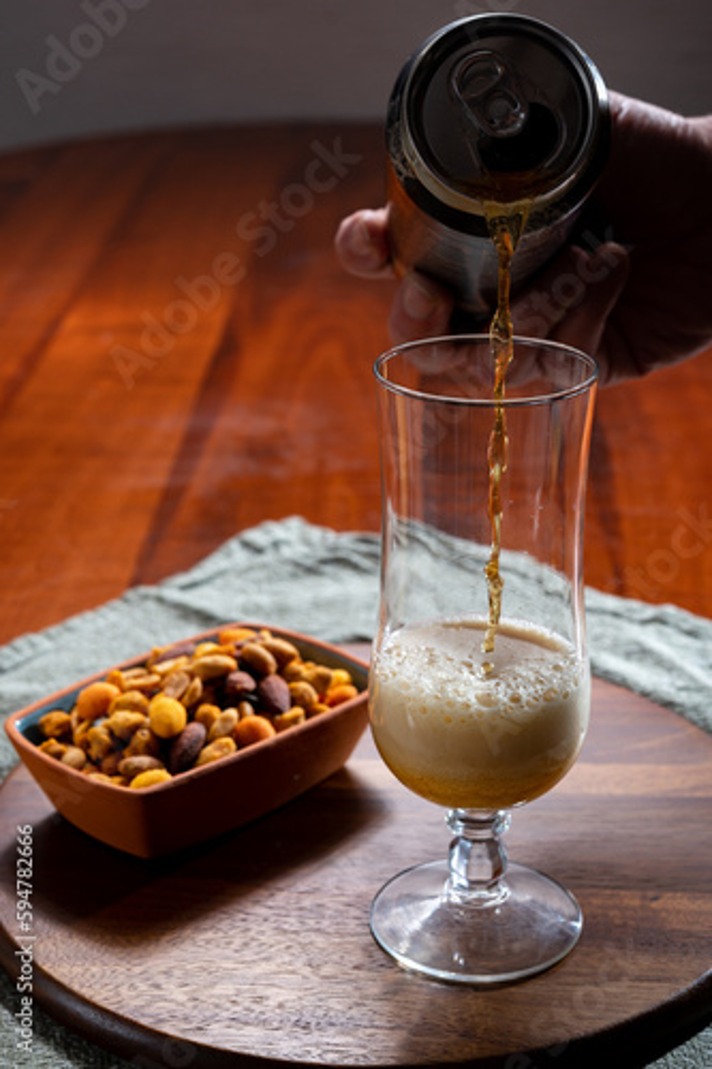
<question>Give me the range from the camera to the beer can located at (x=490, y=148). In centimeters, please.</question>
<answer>60.6 centimeters</answer>
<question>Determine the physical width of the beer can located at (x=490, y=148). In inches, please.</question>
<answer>2.5 inches</answer>
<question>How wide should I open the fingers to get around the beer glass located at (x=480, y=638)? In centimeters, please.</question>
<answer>6.2 centimeters</answer>
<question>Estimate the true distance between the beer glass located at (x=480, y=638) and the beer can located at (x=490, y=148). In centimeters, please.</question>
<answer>14.5 centimeters</answer>
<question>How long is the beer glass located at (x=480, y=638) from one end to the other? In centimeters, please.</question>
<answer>19.3 centimeters</answer>
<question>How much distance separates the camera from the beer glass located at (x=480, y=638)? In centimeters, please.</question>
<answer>63.6 centimeters</answer>
